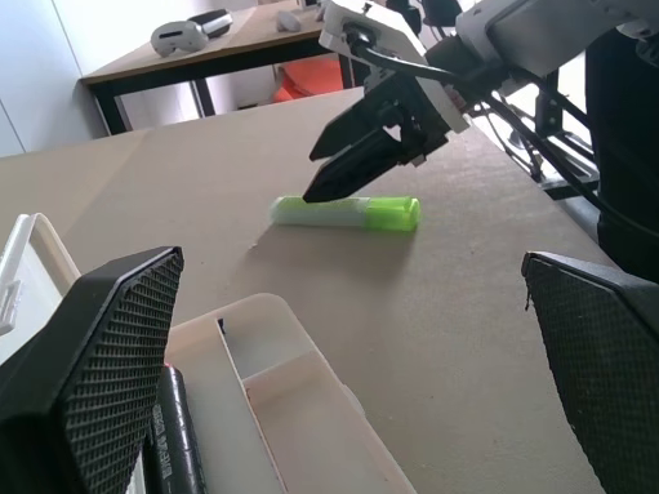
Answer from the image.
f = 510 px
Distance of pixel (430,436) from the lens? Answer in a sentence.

It's 20.6 centimetres away.

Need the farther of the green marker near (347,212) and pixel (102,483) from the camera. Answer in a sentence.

The more distant is the green marker near (347,212).

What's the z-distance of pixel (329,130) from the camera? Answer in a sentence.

Pixel (329,130) sits about 35.5 centimetres away.

